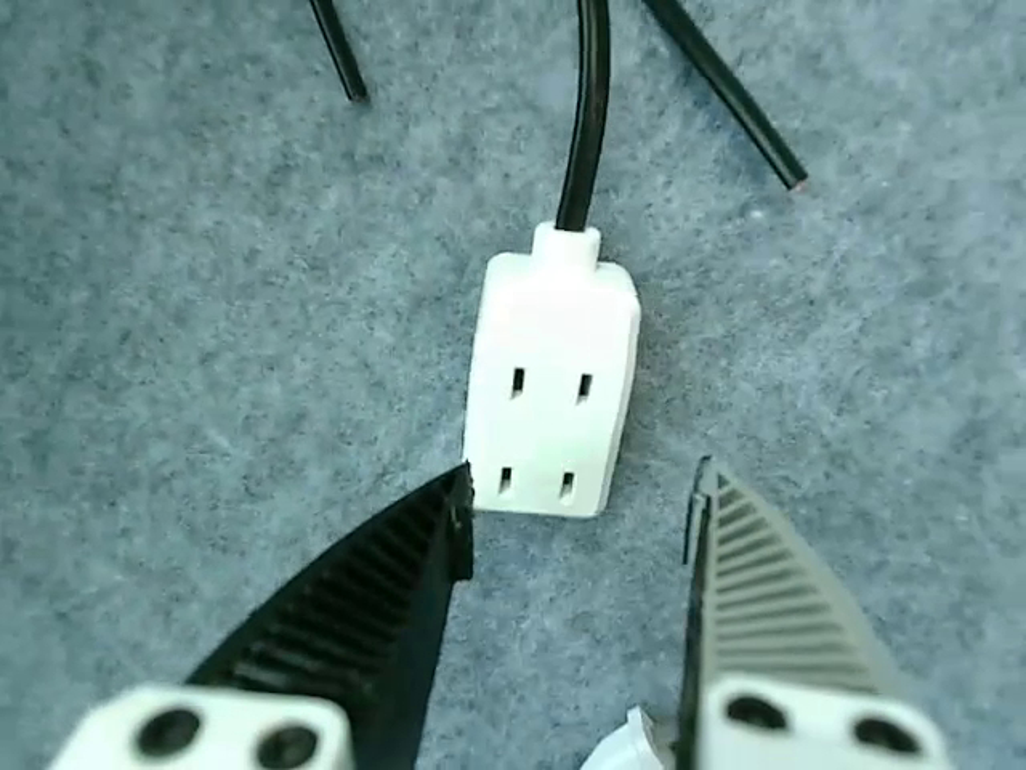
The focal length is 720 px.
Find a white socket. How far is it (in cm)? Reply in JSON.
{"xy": [553, 377], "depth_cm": 13.1}
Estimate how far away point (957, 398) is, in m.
0.152
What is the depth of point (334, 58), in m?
0.139
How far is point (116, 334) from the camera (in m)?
0.161
